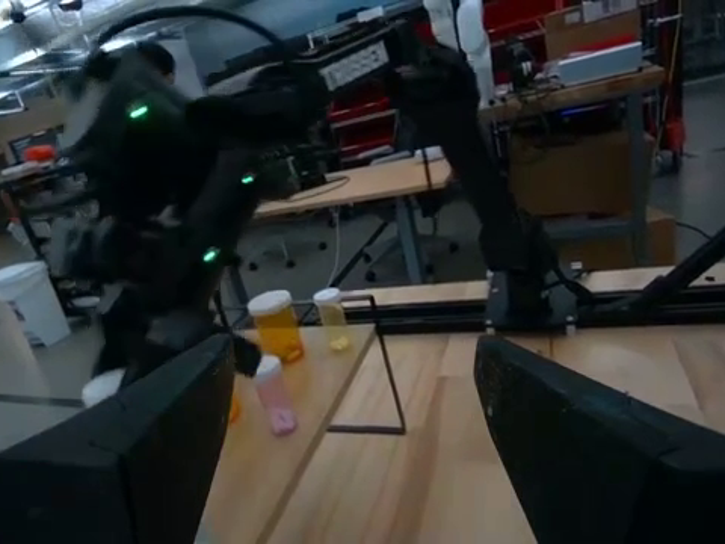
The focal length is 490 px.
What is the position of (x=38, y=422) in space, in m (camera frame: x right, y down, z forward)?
(-1.726, 0.801, 2.438)

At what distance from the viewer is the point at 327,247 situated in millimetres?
3989

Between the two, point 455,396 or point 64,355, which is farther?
point 64,355

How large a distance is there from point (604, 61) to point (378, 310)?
1.937 meters

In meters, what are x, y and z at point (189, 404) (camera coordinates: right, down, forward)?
(-0.027, 0.021, 0.075)

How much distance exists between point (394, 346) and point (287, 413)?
413 mm

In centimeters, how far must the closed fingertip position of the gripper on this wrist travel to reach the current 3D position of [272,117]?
26.0

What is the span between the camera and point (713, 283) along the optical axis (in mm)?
724

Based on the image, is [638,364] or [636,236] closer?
[638,364]

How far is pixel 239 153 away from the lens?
330 millimetres

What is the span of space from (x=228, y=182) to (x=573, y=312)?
1.873 feet

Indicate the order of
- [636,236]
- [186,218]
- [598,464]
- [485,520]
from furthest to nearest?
[636,236]
[485,520]
[186,218]
[598,464]

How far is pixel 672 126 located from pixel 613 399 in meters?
4.514

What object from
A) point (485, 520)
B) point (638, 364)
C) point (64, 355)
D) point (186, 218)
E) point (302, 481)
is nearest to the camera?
point (186, 218)

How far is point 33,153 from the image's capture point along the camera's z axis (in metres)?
3.561

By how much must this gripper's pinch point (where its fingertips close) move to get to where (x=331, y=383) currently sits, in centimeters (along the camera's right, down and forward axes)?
(-3.0, 8.2, 33.9)

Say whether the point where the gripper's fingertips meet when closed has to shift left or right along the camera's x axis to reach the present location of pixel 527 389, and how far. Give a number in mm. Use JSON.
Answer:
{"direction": "right", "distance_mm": 29}

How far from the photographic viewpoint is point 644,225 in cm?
236.9

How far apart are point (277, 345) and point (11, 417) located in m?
2.845

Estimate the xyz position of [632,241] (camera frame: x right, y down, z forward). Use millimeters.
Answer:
(1258, -145, 2402)

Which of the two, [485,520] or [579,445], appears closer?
[579,445]

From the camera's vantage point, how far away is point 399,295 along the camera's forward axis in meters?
0.961

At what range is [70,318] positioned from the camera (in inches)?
139.24

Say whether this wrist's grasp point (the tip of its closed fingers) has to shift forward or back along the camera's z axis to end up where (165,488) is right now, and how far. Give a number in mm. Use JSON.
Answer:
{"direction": "back", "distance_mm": 43}

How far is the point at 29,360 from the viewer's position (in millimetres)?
3215

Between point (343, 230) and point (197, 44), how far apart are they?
2334mm

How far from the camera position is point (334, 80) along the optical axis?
39.8 centimetres
